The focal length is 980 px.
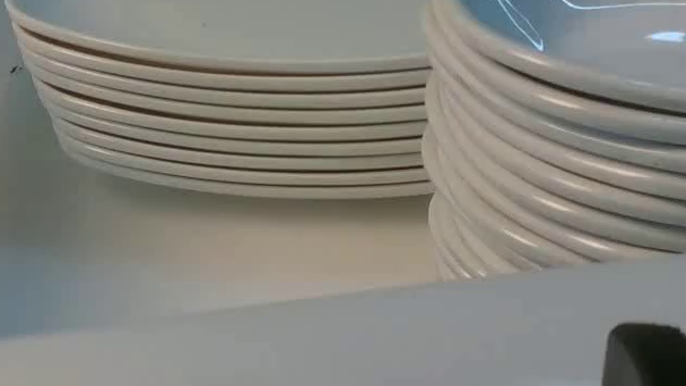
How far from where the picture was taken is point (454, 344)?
0.450 feet

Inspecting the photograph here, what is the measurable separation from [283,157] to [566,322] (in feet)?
0.778

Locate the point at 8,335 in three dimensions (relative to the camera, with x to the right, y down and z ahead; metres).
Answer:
(-0.118, 0.050, 0.347)

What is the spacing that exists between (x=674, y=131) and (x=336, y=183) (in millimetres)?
202

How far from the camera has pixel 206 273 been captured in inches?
14.45

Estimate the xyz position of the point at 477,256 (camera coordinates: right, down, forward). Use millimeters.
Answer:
(30, 14, 219)

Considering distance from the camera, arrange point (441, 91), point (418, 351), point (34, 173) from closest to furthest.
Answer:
point (418, 351) < point (441, 91) < point (34, 173)

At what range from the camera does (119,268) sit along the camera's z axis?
37.2 cm

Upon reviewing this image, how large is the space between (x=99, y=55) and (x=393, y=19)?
11.1 cm

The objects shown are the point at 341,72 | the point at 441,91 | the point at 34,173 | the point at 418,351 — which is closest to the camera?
the point at 418,351

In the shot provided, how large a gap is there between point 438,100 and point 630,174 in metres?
0.044

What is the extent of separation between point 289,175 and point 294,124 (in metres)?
0.022

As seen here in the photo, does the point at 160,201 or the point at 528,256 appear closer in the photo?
the point at 528,256

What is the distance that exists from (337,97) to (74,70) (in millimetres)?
100

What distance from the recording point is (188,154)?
0.375m

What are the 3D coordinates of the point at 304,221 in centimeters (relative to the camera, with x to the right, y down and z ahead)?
(-1.5, 1.1, 38.8)

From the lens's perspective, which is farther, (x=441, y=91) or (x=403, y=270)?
(x=403, y=270)

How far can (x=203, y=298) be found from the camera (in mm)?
356

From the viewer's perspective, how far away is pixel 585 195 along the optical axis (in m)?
0.192

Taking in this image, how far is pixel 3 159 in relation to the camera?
43.8 cm

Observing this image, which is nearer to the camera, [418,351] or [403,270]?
[418,351]

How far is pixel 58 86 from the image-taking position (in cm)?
37.1

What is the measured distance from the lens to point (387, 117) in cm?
35.1
